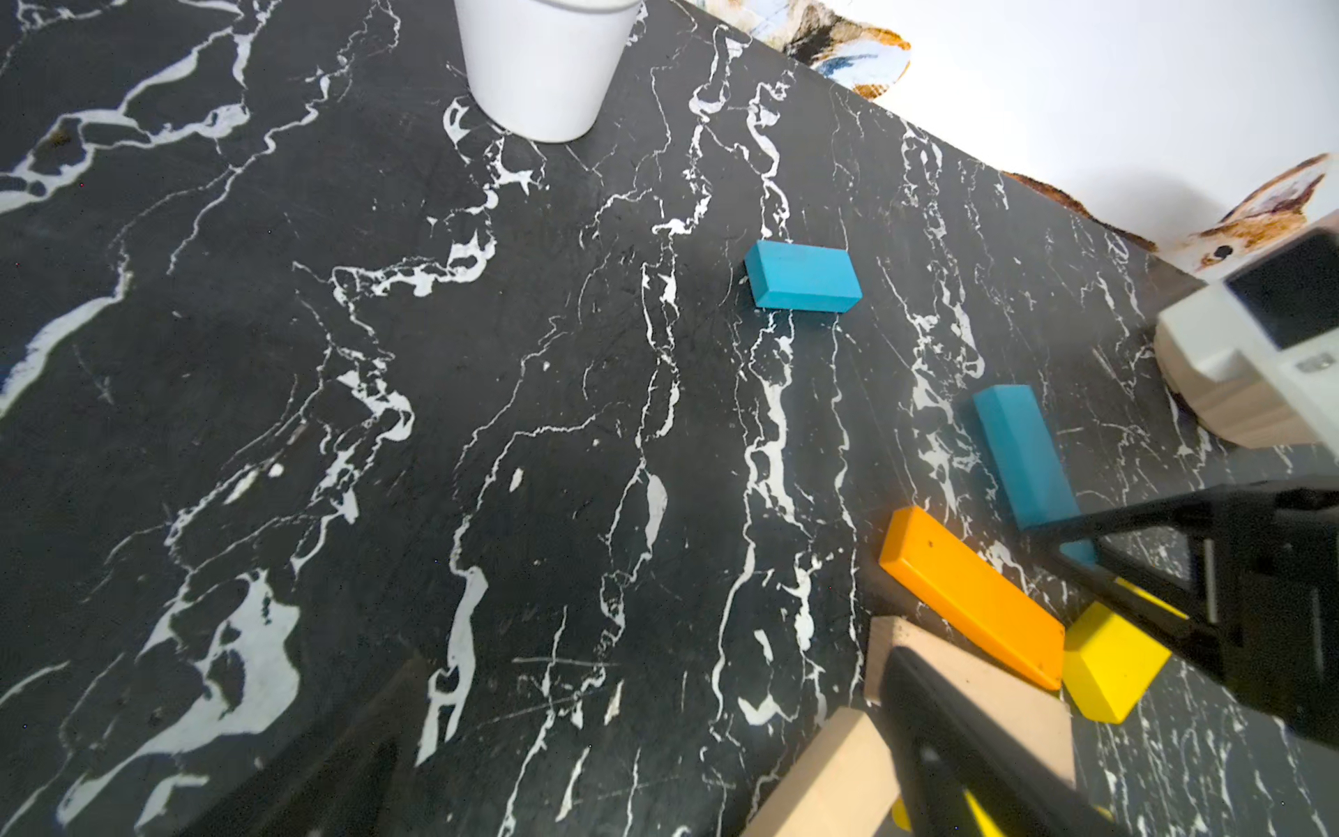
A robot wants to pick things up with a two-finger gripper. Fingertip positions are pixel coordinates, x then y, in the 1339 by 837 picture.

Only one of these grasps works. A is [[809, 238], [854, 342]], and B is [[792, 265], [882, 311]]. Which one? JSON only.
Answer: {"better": "A", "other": "finger_hits_object"}

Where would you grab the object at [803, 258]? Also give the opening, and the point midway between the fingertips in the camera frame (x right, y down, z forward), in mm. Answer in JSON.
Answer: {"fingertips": [[720, 258], [868, 318]], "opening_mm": 90, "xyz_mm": [75, -58, 250]}

